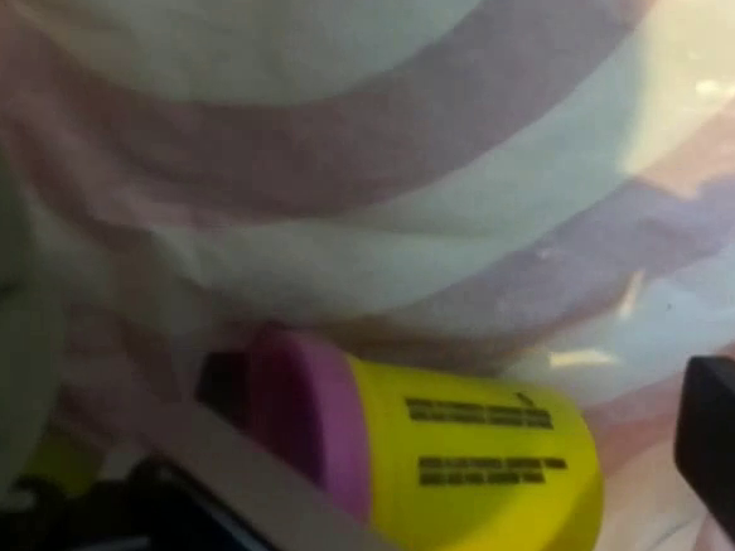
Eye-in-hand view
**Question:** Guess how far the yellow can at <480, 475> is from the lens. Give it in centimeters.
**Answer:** It's roughly 15.0 cm from the lens.

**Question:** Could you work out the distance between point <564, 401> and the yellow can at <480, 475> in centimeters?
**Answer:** Best guess: 3.2 cm.

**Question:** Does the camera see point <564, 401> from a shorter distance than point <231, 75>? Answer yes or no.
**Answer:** No

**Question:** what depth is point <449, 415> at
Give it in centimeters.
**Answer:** About 15.1 cm from the camera.

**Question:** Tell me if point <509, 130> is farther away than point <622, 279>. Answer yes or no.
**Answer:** No

